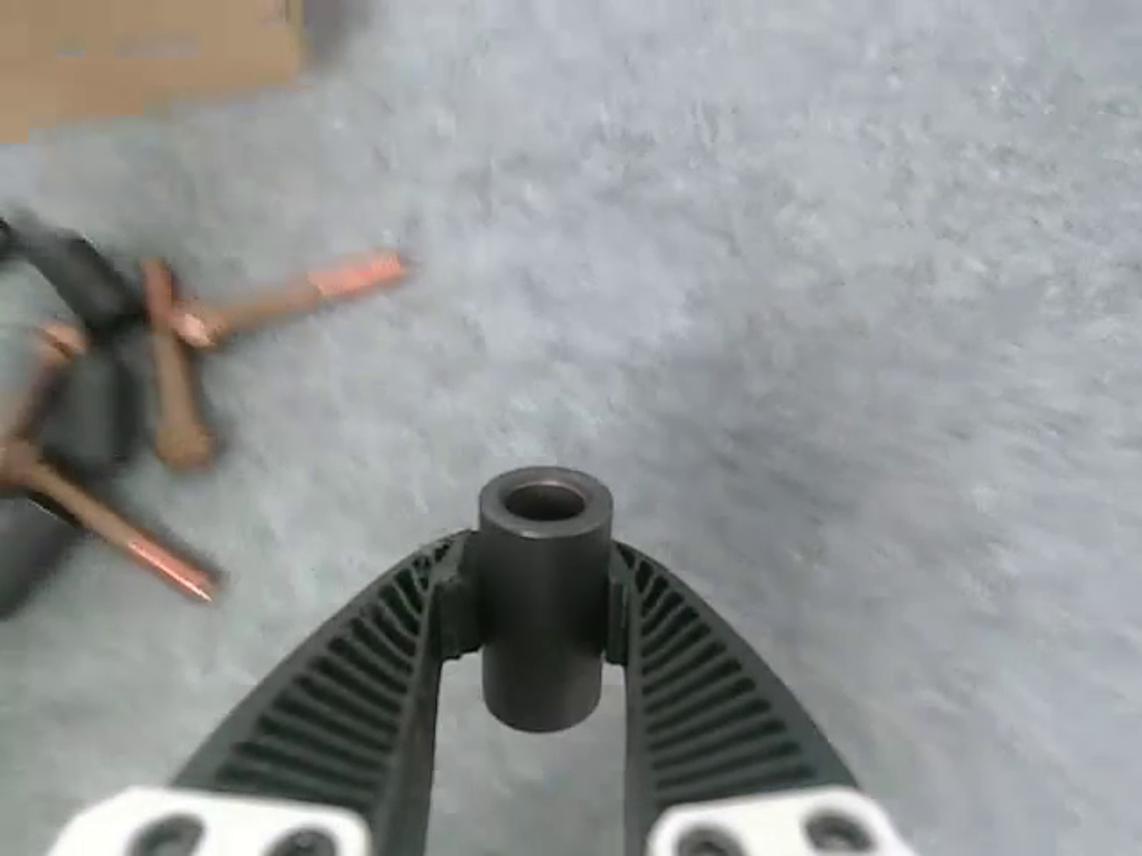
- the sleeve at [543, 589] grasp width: 2 cm
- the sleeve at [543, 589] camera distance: 12 cm
